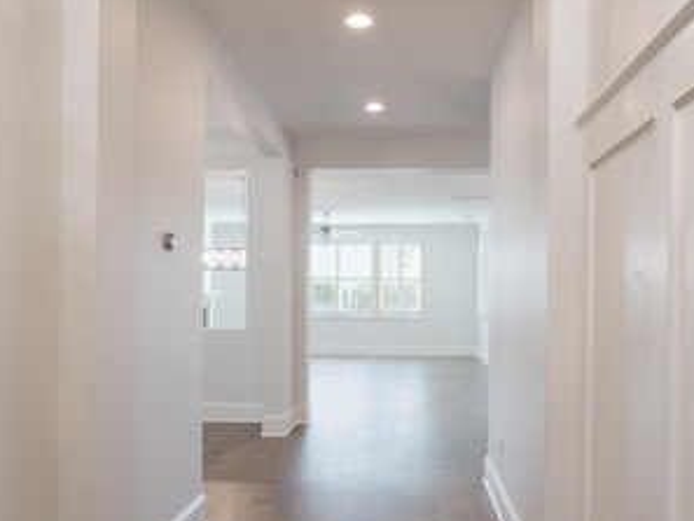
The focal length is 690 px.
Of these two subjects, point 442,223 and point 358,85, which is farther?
point 442,223

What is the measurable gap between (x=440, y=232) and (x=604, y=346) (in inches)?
485

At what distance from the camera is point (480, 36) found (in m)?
3.78

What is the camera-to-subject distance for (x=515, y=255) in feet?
10.7

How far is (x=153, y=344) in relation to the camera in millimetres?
2893

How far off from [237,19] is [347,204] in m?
7.33

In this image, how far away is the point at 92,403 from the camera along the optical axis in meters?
2.17

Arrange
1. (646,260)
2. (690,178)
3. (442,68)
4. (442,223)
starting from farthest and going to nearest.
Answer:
(442,223)
(442,68)
(646,260)
(690,178)

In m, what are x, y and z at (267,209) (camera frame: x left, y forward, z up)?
(0.69, 6.20, 0.44)

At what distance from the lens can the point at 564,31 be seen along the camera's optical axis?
2.11m

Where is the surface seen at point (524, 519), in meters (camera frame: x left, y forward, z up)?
(-0.79, 2.96, -1.15)

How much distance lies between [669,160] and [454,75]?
329 centimetres

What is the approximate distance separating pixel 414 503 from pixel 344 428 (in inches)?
94.1

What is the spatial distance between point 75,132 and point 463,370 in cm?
964

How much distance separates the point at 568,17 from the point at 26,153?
1640 millimetres

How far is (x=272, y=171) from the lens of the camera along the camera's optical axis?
6.13 m

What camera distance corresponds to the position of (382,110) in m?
5.45

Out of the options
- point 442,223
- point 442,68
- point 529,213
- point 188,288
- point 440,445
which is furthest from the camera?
point 442,223

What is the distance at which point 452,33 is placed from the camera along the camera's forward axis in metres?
3.75

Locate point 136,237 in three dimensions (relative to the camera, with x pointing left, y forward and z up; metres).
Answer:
(0.79, 2.66, 0.08)

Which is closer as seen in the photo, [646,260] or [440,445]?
[646,260]

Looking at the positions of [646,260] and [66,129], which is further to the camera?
[66,129]

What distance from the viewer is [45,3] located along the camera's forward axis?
2150 millimetres
